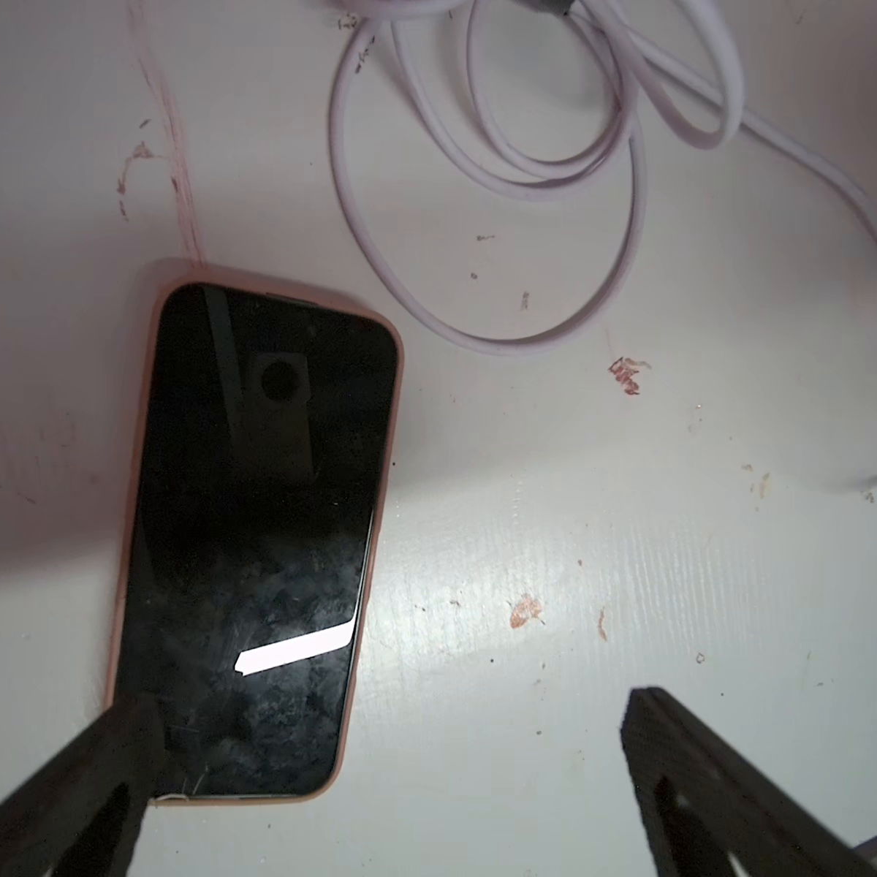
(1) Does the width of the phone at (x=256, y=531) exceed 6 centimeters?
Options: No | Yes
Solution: Yes
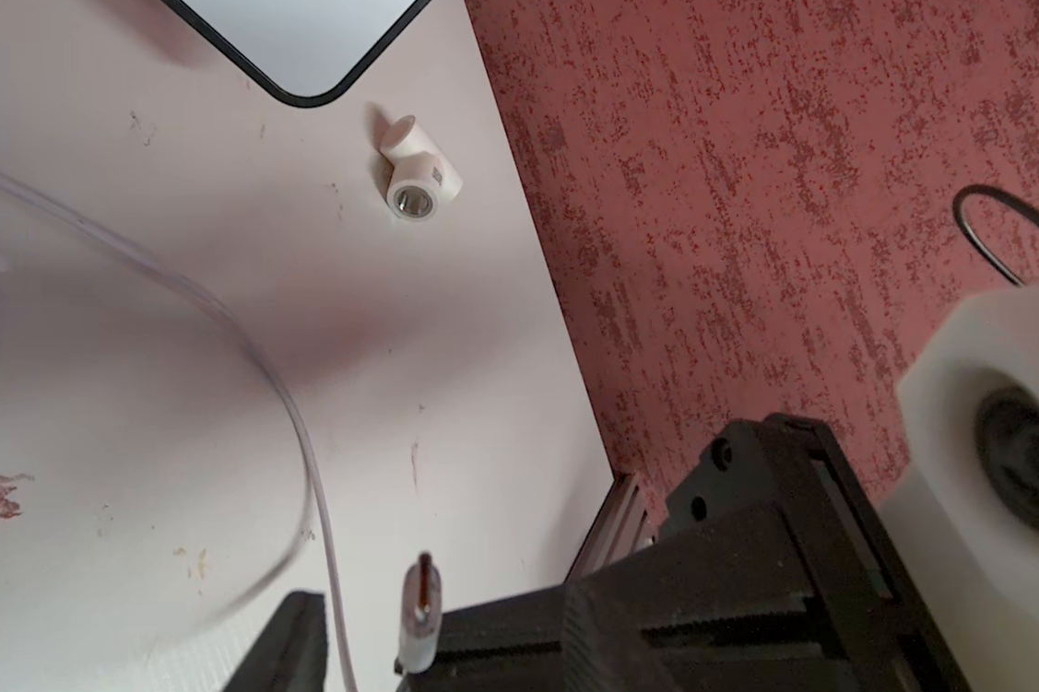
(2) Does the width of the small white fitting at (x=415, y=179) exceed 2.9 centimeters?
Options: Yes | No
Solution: Yes
